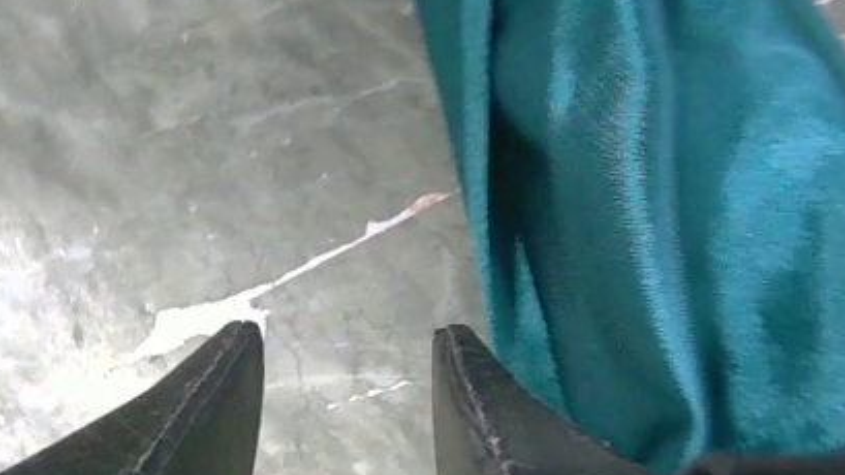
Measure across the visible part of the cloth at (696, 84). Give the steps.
Real span ≈ 9.4 cm
Edges: (465, 204), (823, 20)
Apparent span = √((823 − 465)² + (204 − 20)²) = 403 px
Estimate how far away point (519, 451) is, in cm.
9.0
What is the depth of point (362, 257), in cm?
22.7
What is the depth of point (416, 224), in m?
0.227
